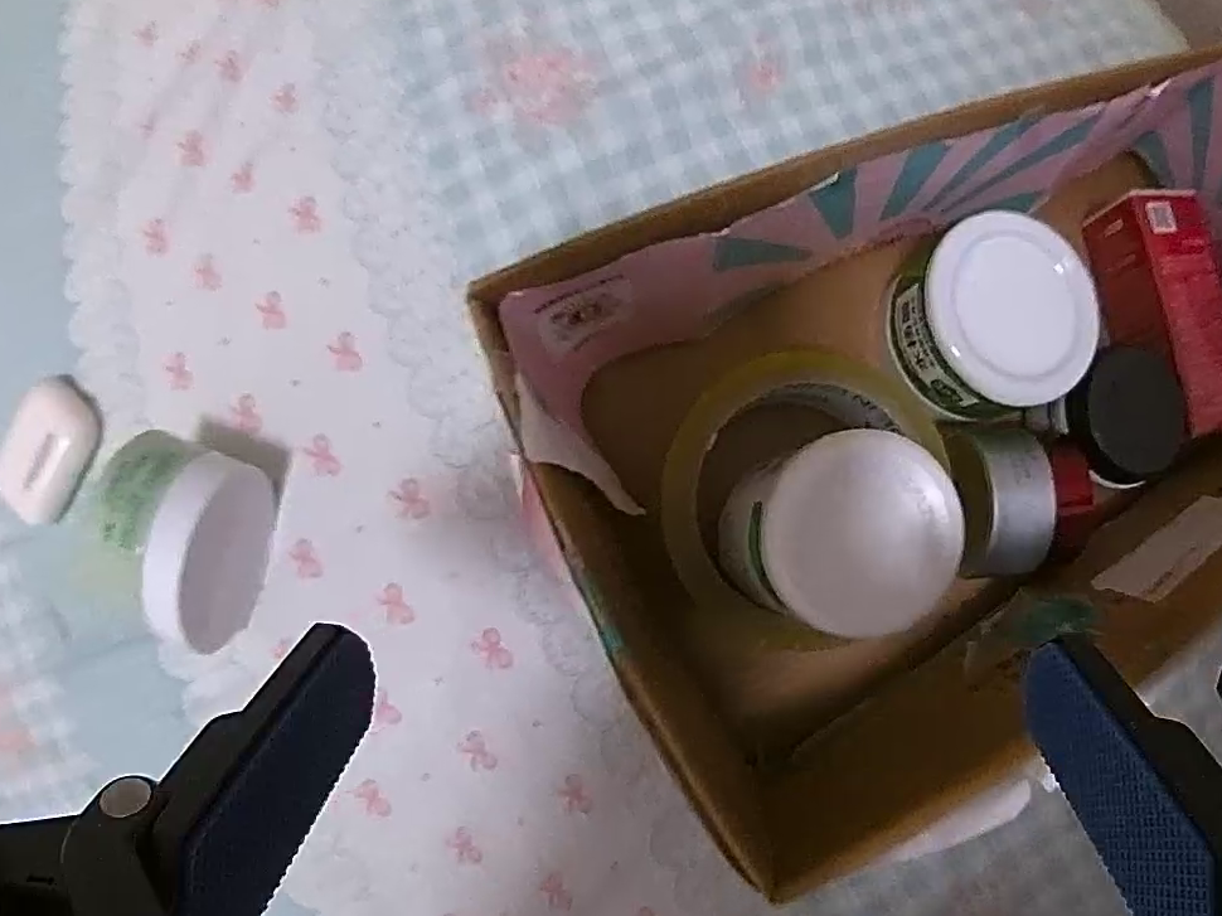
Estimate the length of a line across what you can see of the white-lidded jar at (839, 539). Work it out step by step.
Real size ≈ 4.5 cm
Edges: (803, 621), (888, 431)
Apparent size = √((888 − 803)² + (621 − 431)²) = 208 px
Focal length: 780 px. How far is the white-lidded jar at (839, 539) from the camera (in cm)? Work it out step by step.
Depth = focal length × real size / apparent size = 780 × 4.5 / 208 = 16.9 cm
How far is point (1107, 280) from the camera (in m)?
0.287
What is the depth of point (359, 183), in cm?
26.8
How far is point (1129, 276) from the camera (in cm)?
27.5
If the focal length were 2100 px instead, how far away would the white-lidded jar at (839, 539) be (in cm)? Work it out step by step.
Depth = focal length × real size / apparent size = 2100 × 4.5 / 208 = 45.4 cm
